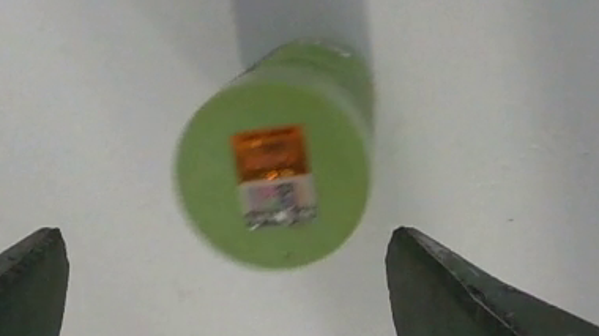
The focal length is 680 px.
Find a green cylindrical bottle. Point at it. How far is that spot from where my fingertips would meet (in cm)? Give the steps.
Where the fingertips would meet: pixel (226, 242), depth ≈ 14.9 cm
Green cylindrical bottle: pixel (276, 136), depth ≈ 16.4 cm
Ahead = object depth - fingertip depth = 16.4 - 14.9 = 1.5 cm
Right of the fingertips ≈ 1.2 cm
Down from the fingertips ≈ -2.4 cm
Total distance = sqrt(ahead^2 + right^2 + down^2) = sqrt(1.5^2 + 1.2^2 + (-2.4)^2) = 3.1 cm
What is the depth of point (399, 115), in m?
0.26
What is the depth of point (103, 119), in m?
0.29
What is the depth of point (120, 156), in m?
0.29
